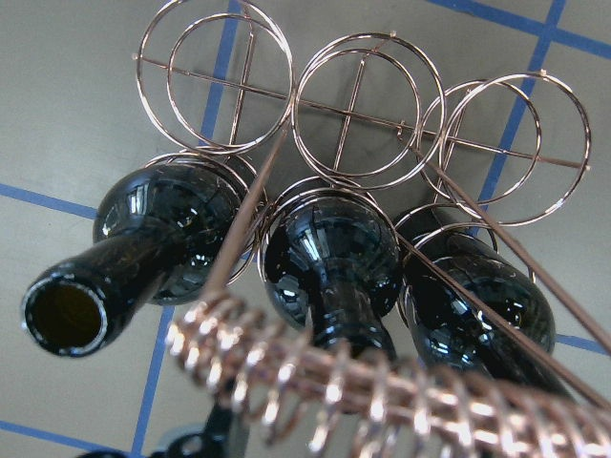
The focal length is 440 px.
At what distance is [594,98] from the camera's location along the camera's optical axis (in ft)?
1.162

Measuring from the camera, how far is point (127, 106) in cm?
35.6

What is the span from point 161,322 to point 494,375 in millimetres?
302

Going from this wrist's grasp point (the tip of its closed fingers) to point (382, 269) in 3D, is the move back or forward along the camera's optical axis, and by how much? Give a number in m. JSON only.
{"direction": "forward", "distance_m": 0.052}

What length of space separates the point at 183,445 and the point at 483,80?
0.335m

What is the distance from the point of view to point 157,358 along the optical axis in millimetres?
414

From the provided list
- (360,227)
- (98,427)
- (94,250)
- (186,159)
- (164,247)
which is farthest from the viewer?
(98,427)

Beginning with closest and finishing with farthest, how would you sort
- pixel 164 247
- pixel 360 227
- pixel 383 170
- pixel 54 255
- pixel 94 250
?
pixel 94 250, pixel 164 247, pixel 360 227, pixel 383 170, pixel 54 255

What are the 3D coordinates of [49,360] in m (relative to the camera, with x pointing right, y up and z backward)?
(-0.248, -0.127, -0.416)

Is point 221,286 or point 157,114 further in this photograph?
point 157,114

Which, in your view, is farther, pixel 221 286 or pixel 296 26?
pixel 296 26

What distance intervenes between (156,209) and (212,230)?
2.7 cm

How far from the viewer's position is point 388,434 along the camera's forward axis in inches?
4.17

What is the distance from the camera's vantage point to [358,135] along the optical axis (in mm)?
362

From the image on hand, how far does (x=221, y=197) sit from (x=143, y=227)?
0.171 ft

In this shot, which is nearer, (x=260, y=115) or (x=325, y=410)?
(x=325, y=410)

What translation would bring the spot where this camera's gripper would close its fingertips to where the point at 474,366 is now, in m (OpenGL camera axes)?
(0.068, -0.008, -0.053)

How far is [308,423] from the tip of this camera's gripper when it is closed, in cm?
30.3

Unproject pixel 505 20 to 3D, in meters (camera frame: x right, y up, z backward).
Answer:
(0.150, 0.159, -0.340)

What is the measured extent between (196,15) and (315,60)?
0.098 meters

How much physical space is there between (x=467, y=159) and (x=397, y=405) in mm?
302

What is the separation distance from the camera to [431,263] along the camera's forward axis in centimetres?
25.8

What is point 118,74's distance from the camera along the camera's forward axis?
0.350 meters

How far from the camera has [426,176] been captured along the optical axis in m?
0.364

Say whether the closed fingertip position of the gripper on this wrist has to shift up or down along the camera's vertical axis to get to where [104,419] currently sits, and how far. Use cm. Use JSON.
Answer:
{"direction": "down", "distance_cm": 13.0}

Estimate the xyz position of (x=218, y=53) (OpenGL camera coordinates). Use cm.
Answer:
(-7.3, 13.5, -34.5)

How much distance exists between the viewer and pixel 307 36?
1.123ft
